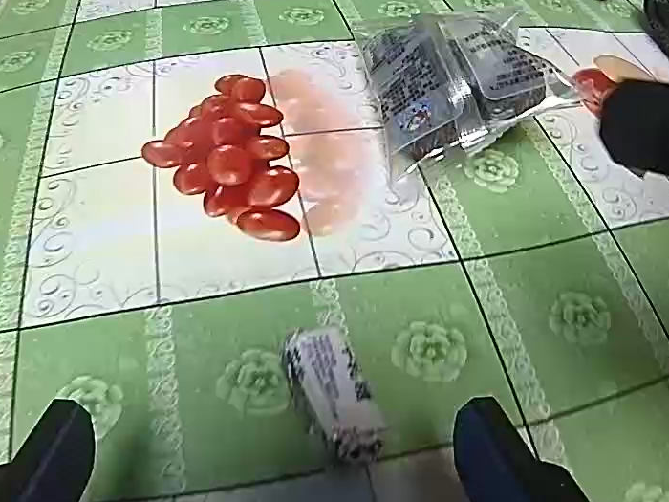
Please work out how wide the small white wrapped snack at 333,394 is.
approximately 0.017 m
please estimate depth for the small white wrapped snack at 333,394
approximately 0.131 m
